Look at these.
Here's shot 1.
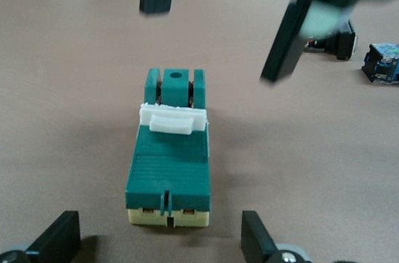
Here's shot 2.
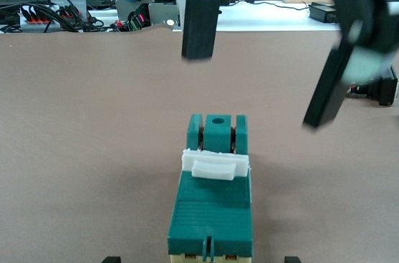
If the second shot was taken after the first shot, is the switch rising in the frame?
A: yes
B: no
B
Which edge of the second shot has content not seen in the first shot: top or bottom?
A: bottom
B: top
B
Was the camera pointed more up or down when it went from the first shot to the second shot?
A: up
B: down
A
